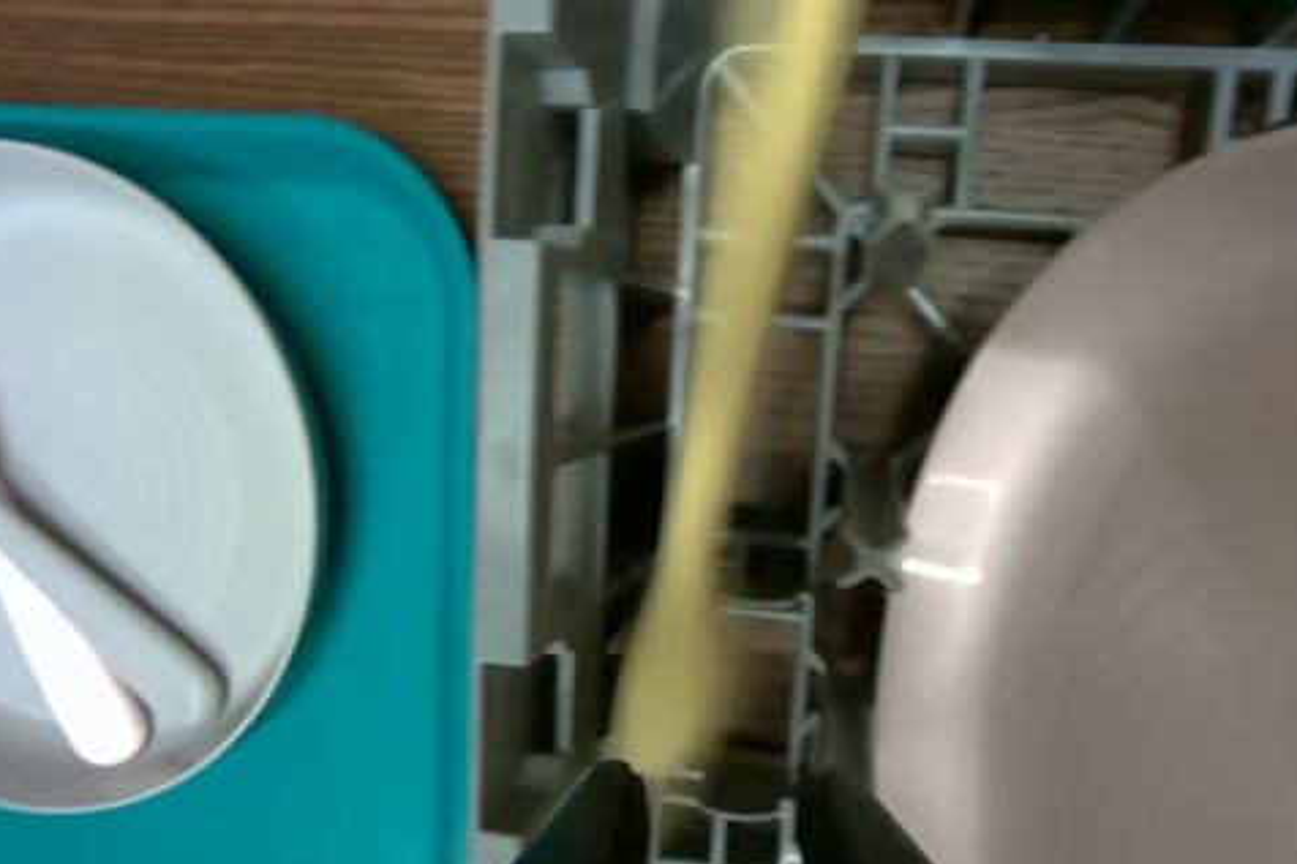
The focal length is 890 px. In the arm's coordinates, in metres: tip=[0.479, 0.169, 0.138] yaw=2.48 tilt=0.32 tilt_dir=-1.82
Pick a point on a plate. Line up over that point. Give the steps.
Plate: at (107, 331)
Spot straight below the gripper: (789, 557)
Error right in the picture: about -0.197 m
Error up in the picture: about 0.057 m
Picture right, in the arm's axes = (cos(yaw), sin(yaw)) = (cos(2.48), sin(2.48)) = (-0.789, 0.614)
Picture up, in the arm's axes = (-sin(yaw), cos(yaw)) = (-0.614, -0.789)
Move = error right * picture right + error up * picture up = -0.197 * (-0.789, 0.614) + 0.057 * (-0.614, -0.789) = (0.120, -0.166) m
Goal = tip + move = (0.479, 0.169) + (0.120, -0.166) = (0.599, 0.003) m
Distance to move = sqrt(0.120^2 + (-0.166)^2) = 0.205 m
Lined up already (within 0.02 m)? 0.205 >= 0.02, so no
